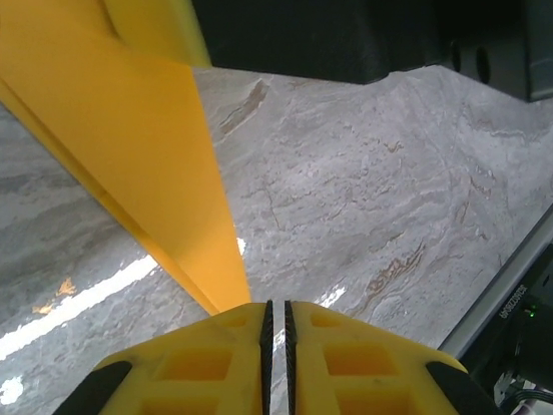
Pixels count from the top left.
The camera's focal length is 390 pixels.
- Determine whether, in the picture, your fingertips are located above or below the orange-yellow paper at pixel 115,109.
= below
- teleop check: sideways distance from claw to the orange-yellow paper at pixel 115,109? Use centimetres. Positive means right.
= -4.6
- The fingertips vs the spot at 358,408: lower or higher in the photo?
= higher
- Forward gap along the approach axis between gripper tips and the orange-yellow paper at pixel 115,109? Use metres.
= 0.037
